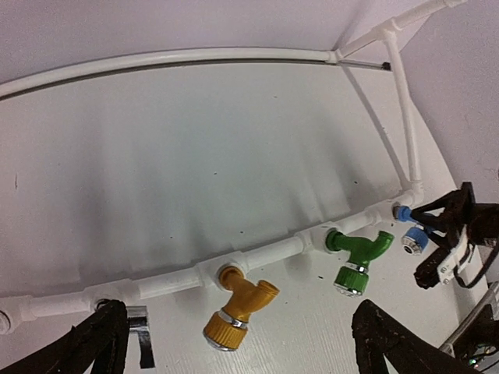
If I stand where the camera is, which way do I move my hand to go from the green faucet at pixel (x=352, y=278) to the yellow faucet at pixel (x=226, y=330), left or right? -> left
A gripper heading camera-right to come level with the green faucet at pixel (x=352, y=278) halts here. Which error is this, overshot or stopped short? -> stopped short
